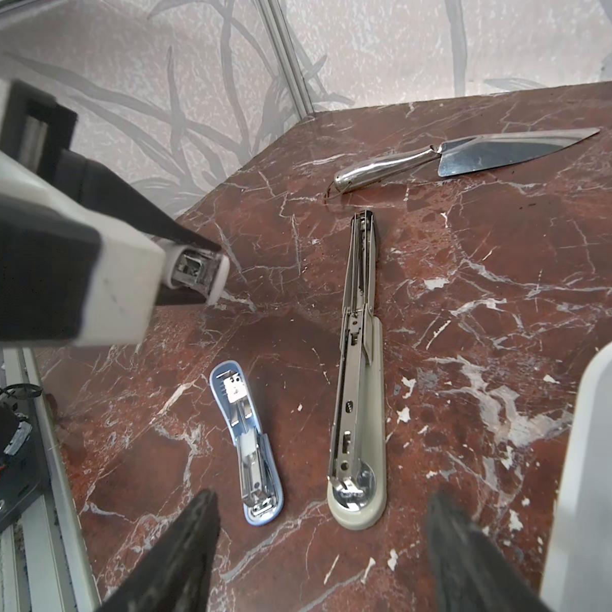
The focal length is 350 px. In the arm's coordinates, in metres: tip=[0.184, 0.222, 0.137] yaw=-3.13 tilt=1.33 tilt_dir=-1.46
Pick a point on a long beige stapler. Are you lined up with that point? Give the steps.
Long beige stapler: pixel (358, 403)
Going straight down, the gripper lands at: (407, 602)
Offset right in the picture: about -0.008 m
Offset up in the picture: about 0.095 m
Picture right, in the arm's axes = (cos(yaw), sin(yaw)) = (cos(-3.13), sin(-3.13)) = (-1.000, -0.012)
Picture up, in the arm's axes = (-sin(yaw), cos(yaw)) = (0.012, -1.000)
Move = offset right * picture right + offset up * picture up = -0.008 * (-1.000, -0.012) + 0.095 * (0.012, -1.000) = (0.009, -0.095) m
Target = tip + move = (0.184, 0.222) + (0.009, -0.095) = (0.193, 0.127) m
Length of the move = sqrt(0.009^2 + (-0.095)^2) = 0.095 m
Lined up (within 0.02 m)? 0.095 >= 0.02, so no
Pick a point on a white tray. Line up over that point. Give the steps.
White tray: pixel (592, 424)
Going straight down, the gripper lands at: (407, 602)
Offset right in the picture: about 0.096 m
Offset up in the picture: about 0.038 m
Picture right, in the arm's axes = (cos(yaw), sin(yaw)) = (cos(-3.13), sin(-3.13)) = (-1.000, -0.012)
Picture up, in the arm's axes = (-sin(yaw), cos(yaw)) = (0.012, -1.000)
Move = offset right * picture right + offset up * picture up = 0.096 * (-1.000, -0.012) + 0.038 * (0.012, -1.000) = (-0.096, -0.039) m
Target = tip + move = (0.184, 0.222) + (-0.096, -0.039) = (0.088, 0.183) m
Length of the move = sqrt((-0.096)^2 + (-0.039)^2) = 0.104 m
Already lined up (within 0.02 m)? 0.104 >= 0.02, so no
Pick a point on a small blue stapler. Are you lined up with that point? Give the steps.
Small blue stapler: pixel (251, 450)
Going straight down, the gripper lands at: (407, 602)
Offset right in the picture: about -0.093 m
Offset up in the picture: about 0.086 m
Picture right, in the arm's axes = (cos(yaw), sin(yaw)) = (cos(-3.13), sin(-3.13)) = (-1.000, -0.012)
Picture up, in the arm's axes = (-sin(yaw), cos(yaw)) = (0.012, -1.000)
Move = offset right * picture right + offset up * picture up = -0.093 * (-1.000, -0.012) + 0.086 * (0.012, -1.000) = (0.094, -0.085) m
Target = tip + move = (0.184, 0.222) + (0.094, -0.085) = (0.278, 0.137) m
Length of the move = sqrt(0.094^2 + (-0.085)^2) = 0.127 m
Lined up (within 0.02 m)? 0.127 >= 0.02, so no
